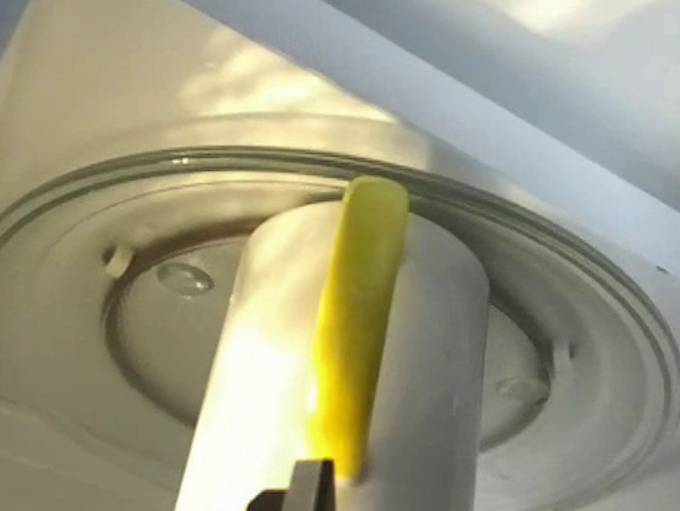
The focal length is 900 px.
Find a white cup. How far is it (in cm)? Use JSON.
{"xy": [425, 408], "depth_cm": 23.4}
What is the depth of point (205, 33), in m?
0.227
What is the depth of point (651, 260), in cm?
28.1
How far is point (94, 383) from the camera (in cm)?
38.1
